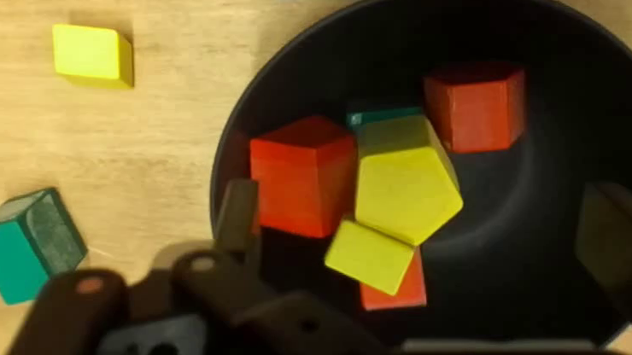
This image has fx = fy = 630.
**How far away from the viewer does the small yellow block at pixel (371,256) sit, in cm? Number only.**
22.5

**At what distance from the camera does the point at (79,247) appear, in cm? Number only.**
31.5

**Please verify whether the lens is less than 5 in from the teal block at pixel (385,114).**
No

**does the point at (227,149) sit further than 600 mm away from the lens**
No

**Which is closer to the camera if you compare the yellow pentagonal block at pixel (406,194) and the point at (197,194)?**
yellow pentagonal block at pixel (406,194)

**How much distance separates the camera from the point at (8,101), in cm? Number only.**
29.2

